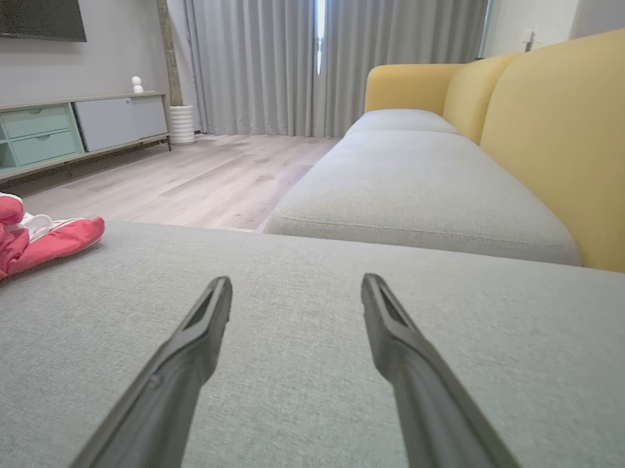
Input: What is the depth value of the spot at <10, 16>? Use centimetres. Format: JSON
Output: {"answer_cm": 178.2}
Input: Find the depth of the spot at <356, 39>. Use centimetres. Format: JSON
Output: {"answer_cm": 331.8}
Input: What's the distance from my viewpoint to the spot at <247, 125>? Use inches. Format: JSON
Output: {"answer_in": 151.9}
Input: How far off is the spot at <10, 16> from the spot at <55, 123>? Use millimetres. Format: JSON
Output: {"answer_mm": 654}
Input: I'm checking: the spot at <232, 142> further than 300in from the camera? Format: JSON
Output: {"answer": false}
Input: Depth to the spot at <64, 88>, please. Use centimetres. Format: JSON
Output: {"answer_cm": 226.6}
